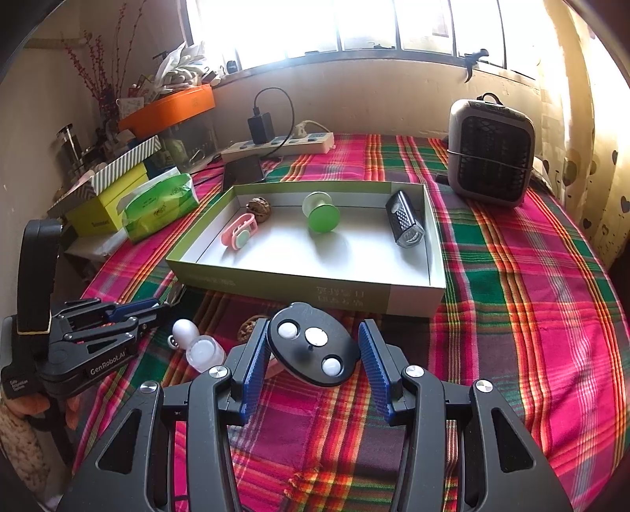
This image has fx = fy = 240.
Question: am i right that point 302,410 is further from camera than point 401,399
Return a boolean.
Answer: True

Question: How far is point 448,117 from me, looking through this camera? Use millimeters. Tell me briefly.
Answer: Point 448,117 is at a depth of 437 mm.

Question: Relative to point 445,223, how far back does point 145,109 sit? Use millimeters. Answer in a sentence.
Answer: The offset in depth of point 145,109 relative to point 445,223 is 151 mm.

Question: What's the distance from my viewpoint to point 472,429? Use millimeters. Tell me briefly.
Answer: Along the camera's viewing axis, point 472,429 is 50 mm out.

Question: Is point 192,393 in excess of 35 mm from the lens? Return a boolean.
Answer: True

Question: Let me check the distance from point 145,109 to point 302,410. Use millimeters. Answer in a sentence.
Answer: Taking depth into account, point 145,109 and point 302,410 are 667 mm apart.

